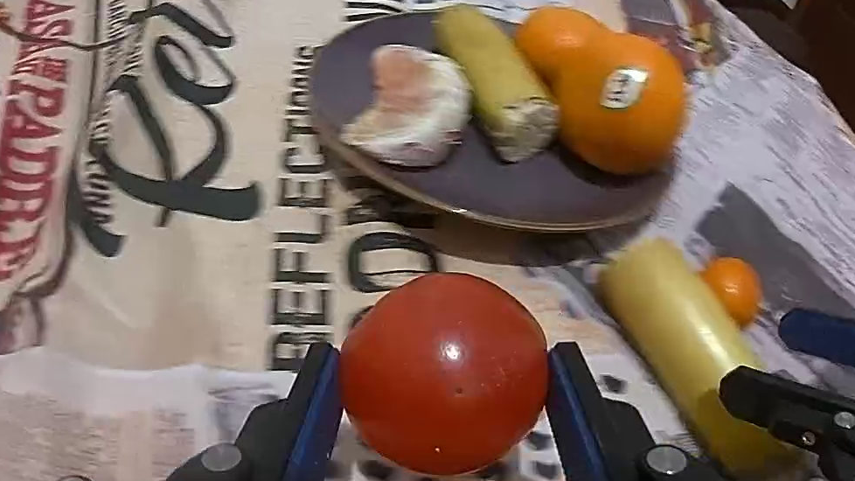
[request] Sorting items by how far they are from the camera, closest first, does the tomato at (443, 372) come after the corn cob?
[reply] no
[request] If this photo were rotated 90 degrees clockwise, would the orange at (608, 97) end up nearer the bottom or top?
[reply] bottom
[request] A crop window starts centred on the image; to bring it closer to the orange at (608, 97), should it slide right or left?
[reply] right
